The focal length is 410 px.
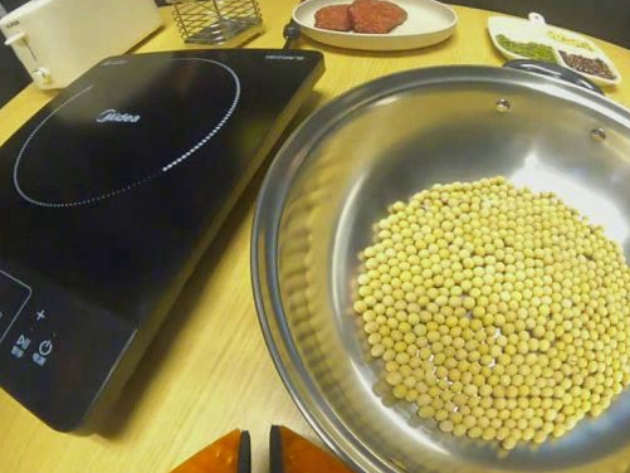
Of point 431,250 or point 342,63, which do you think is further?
point 342,63

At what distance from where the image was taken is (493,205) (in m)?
0.236

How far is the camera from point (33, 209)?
214mm

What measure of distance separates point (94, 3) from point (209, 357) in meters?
0.522

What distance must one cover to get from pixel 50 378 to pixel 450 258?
8.47 inches

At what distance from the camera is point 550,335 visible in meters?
0.179

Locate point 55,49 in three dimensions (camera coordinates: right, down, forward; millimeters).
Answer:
(-307, -277, 376)

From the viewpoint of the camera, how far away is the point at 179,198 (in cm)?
21.6

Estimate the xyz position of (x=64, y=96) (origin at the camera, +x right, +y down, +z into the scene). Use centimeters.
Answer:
(-23.7, -16.4, 31.8)

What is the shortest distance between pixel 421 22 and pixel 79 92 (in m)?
0.444

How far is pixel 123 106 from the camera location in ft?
0.945

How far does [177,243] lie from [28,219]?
11.3 cm

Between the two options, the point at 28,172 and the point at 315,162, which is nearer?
the point at 315,162

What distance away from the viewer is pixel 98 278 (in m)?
0.180

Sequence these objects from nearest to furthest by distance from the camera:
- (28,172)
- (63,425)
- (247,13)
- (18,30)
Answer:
(63,425) < (28,172) < (18,30) < (247,13)

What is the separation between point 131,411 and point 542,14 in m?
0.778

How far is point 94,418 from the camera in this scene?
139 millimetres

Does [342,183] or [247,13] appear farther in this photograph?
[247,13]

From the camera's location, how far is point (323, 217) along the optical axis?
0.211m

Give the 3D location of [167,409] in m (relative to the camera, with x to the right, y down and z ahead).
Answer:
(-0.076, 0.103, 0.184)

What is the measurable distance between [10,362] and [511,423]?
0.244 metres

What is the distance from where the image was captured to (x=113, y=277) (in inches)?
7.12

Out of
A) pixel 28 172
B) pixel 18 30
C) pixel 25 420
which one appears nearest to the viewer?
pixel 25 420
